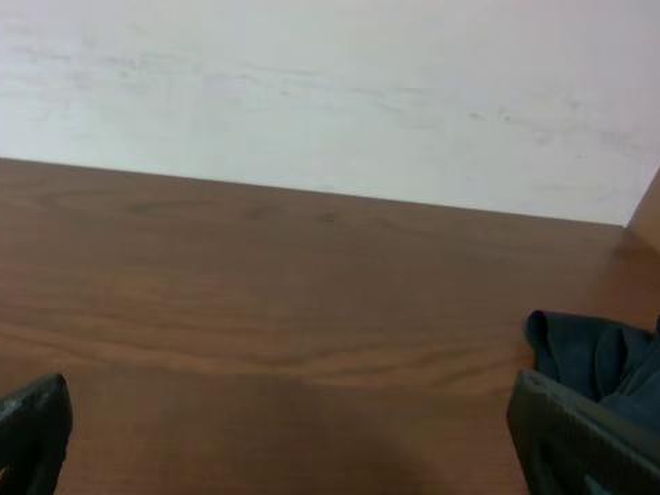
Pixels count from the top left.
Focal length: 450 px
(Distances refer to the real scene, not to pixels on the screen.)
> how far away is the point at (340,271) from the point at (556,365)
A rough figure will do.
around 0.20 m
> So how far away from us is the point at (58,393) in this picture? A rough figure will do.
around 0.08 m
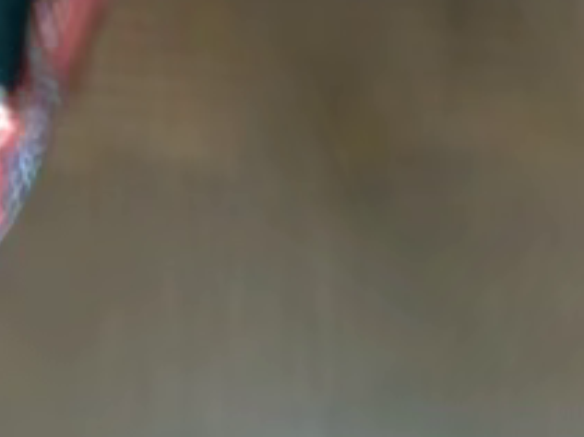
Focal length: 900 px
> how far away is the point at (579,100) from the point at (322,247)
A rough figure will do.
around 0.13 m
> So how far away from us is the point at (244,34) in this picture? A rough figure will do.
around 0.41 m
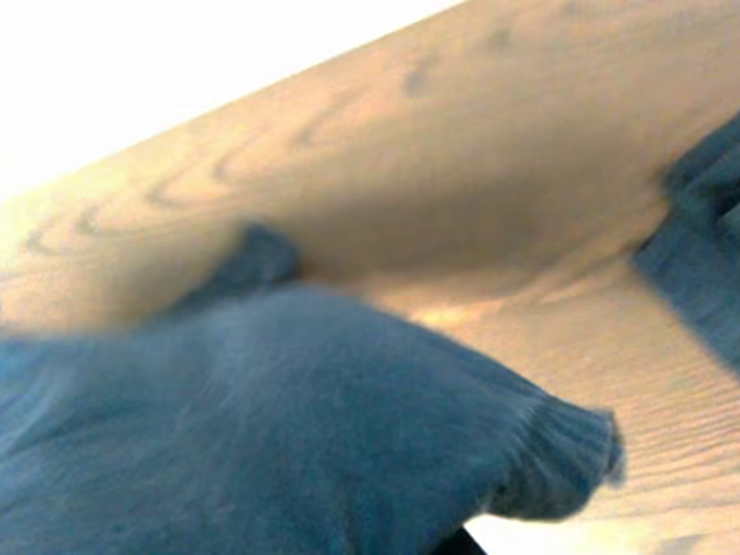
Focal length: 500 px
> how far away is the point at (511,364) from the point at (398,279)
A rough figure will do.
around 0.12 m
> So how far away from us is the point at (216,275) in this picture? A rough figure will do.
around 0.53 m
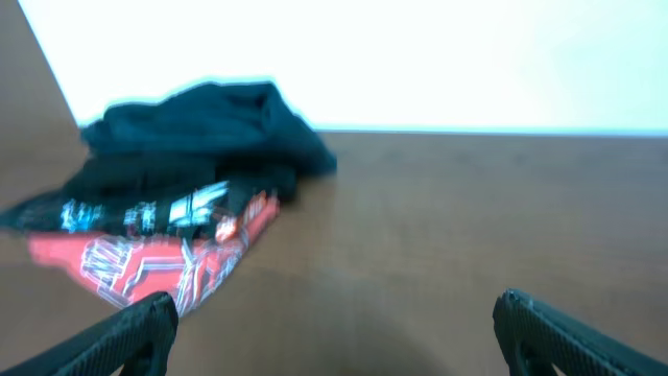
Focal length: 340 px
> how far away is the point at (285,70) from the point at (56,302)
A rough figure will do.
around 0.44 m
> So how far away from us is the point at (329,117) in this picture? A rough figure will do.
around 0.62 m
